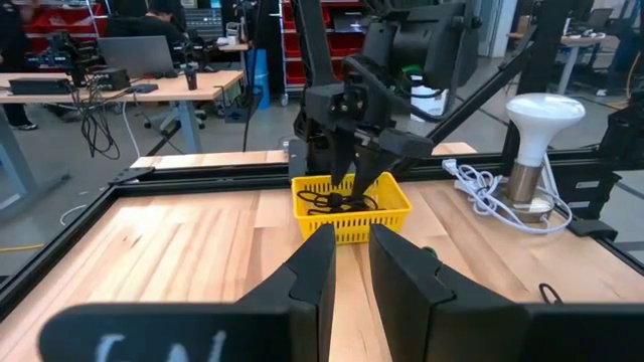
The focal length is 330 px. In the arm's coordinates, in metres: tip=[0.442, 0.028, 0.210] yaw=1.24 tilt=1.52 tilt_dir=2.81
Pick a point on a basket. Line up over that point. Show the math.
Basket: at (352, 222)
Going straight down, the gripper lands: below the image
Error right in the image ≈ 0.022 m
Error up in the image ≈ 0.276 m
Image right, in the arm's axes = (cos(yaw), sin(yaw)) = (cos(1.24), sin(1.24)) = (0.325, 0.946)
Image up, in the arm's axes = (-sin(yaw), cos(yaw)) = (-0.946, 0.325)
Move = error right × image right + error up × image up = 0.022 × (0.325, 0.946) + 0.276 × (-0.946, 0.325) = (-0.254, 0.111) m
Target = tip + move = (0.442, 0.028) + (-0.254, 0.111) = (0.188, 0.139) m
Length of the move = √((-0.254)² + 0.111²) = 0.277 m
Lined up to begin with (within 0.02 m)? 0.277 ≥ 0.02, so no
